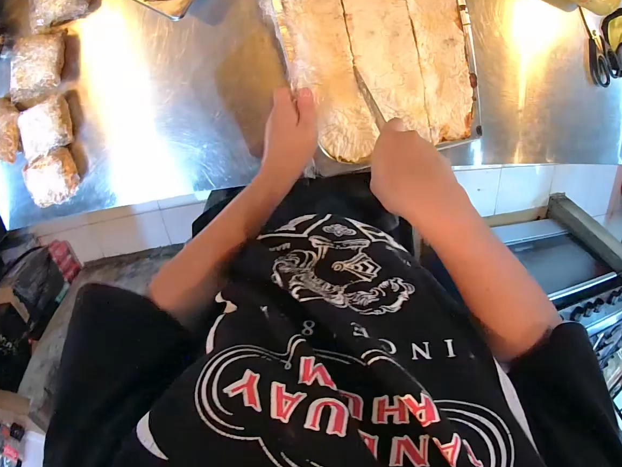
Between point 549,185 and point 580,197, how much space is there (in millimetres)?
347

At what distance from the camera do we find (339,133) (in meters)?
0.45

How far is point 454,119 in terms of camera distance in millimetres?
437

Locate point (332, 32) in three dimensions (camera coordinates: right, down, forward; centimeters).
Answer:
(2.3, -26.2, 37.6)

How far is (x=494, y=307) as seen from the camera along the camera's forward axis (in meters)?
0.25

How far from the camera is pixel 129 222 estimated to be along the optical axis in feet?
4.47

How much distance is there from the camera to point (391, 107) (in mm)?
432

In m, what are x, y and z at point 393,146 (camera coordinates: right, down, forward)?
(0.074, -0.080, 0.291)

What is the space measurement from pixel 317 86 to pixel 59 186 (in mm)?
442

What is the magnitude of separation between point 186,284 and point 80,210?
1.237 feet

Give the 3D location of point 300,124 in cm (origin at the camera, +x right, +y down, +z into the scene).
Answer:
(-1.3, -12.7, 37.4)

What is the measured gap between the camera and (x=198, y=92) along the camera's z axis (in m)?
0.47

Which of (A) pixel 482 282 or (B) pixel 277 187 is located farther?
(B) pixel 277 187

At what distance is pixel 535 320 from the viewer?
0.24m

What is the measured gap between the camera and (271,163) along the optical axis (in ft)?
1.23

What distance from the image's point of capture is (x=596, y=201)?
1.56 m

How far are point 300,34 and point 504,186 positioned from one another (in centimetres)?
143.0

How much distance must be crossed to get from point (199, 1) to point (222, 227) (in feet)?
1.14

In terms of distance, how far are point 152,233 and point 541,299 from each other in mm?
1500
